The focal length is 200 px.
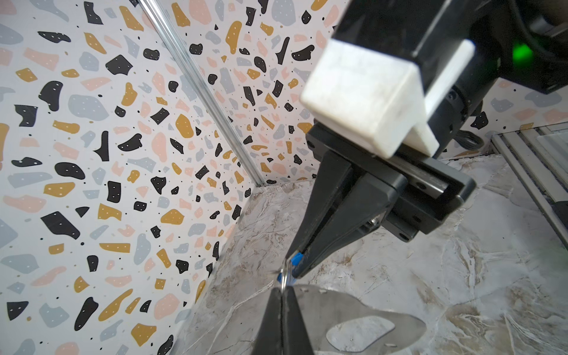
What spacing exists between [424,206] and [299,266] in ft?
0.278

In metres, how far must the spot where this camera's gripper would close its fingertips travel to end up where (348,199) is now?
0.066

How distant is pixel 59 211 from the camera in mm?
366

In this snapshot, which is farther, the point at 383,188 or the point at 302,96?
the point at 383,188

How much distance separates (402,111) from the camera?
0.192ft

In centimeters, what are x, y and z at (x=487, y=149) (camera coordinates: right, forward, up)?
(54.2, 51.5, 9.2)

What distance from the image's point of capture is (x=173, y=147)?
0.567 metres

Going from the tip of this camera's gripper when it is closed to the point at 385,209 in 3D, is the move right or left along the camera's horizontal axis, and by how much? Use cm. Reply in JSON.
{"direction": "right", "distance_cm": 6.2}

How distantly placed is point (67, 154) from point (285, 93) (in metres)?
0.518

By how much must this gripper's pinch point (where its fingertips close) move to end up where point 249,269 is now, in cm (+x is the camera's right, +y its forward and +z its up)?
(-8.2, 45.0, -16.1)

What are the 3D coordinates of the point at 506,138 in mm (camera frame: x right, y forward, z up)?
(546, 478, 110)

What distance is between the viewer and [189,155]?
1.985ft

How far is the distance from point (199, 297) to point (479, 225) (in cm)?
69.2

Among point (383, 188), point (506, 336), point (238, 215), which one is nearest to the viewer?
point (383, 188)

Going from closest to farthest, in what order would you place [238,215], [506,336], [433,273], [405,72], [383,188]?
[405,72], [383,188], [506,336], [433,273], [238,215]

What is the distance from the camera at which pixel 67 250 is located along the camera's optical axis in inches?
14.52

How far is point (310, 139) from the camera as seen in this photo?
5.64 inches

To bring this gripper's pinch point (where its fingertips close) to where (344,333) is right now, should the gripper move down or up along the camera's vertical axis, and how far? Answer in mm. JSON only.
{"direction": "down", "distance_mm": 194}

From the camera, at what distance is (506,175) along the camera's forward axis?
0.423 m

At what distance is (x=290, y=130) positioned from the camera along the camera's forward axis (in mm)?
671

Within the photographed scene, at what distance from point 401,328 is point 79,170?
65.4cm

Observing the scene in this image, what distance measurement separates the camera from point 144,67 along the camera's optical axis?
1.712 ft

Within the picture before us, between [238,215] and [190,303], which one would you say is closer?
[190,303]

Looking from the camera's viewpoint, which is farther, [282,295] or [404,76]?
[282,295]

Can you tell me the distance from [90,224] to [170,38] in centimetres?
50.0

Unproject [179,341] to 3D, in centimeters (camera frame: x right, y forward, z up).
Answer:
(-24.9, 49.2, -35.9)

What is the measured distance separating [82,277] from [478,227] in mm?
766
